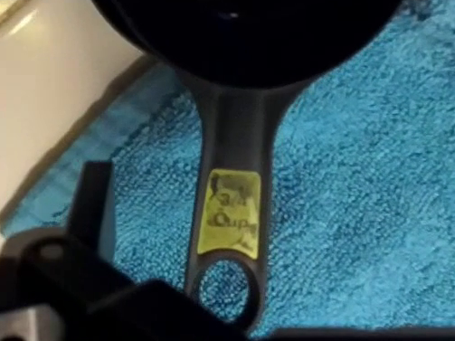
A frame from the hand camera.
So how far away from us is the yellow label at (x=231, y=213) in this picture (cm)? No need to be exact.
around 19 centimetres
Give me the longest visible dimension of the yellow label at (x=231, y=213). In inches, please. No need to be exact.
around 1 inch
